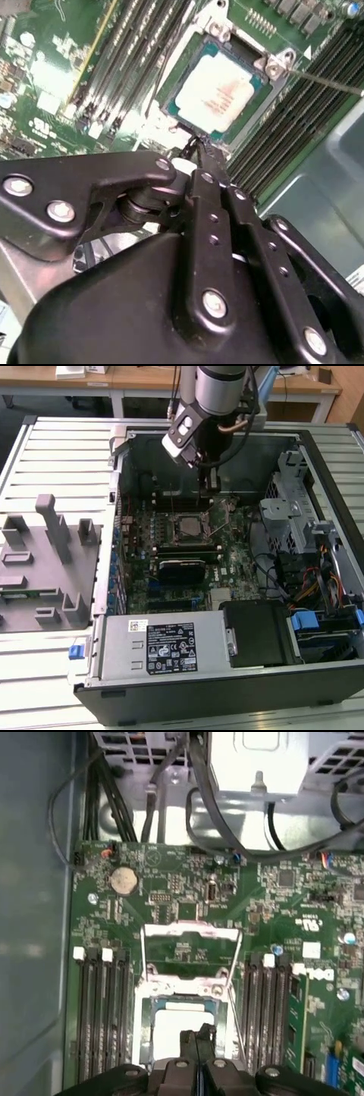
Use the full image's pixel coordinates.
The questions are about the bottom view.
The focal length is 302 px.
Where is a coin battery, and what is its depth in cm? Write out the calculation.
Pixel: (124, 880)
Endpoints: (114, 870), (134, 890)
Size in pixels = √((134 - 114)² + (890 - 870)²) = 28 px
Actual size ≈ 2.2 cm
Depth = focal length · actual size / size in pixels = 302 · 2.2 / 28 = 23.7 cm
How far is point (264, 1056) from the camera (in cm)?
22.8
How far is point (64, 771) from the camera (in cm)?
20.7
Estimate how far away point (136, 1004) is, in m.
0.228
